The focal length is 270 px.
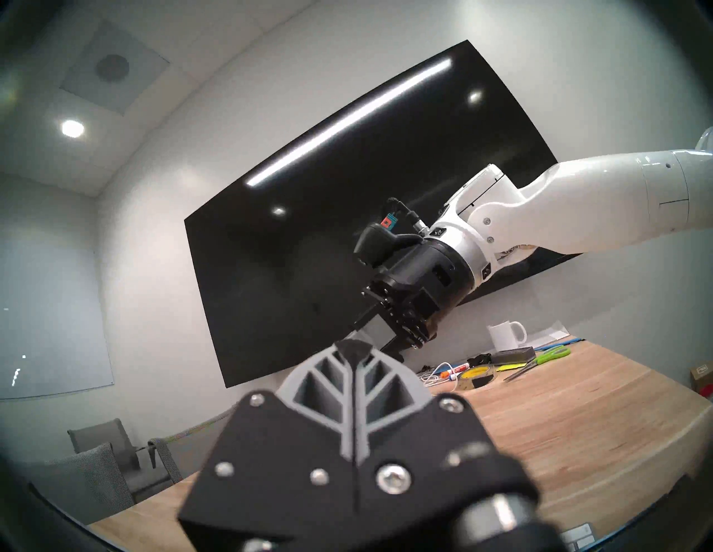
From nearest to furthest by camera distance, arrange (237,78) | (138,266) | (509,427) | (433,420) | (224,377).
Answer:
(433,420) < (509,427) < (224,377) < (237,78) < (138,266)

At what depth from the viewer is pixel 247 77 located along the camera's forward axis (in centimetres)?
155.1

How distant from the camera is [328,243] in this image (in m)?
1.10

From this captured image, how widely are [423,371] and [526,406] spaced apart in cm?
58.9

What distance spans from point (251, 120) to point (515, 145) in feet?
4.55

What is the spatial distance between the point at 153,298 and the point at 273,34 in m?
1.93

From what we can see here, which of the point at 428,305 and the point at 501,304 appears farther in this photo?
the point at 501,304

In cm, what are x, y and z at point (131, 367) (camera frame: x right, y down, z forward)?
(-166.6, 70.0, 176.7)

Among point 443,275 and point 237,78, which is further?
point 237,78

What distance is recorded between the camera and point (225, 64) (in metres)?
1.67

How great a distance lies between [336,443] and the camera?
6.7 centimetres

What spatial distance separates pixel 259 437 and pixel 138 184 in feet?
8.55

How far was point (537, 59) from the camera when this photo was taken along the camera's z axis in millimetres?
939

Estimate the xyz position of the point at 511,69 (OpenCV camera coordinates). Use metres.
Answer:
(0.667, -0.870, 0.983)

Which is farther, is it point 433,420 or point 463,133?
point 463,133

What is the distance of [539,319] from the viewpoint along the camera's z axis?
0.94 m

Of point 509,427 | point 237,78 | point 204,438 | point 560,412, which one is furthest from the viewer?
point 237,78

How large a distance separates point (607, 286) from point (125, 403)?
3.08m

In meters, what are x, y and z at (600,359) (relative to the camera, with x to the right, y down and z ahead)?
(0.516, 0.180, 0.482)

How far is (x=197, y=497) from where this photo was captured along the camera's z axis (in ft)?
0.15

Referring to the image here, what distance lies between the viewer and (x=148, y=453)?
1.61m

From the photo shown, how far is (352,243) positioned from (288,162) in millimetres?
505

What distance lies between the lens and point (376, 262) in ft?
0.87
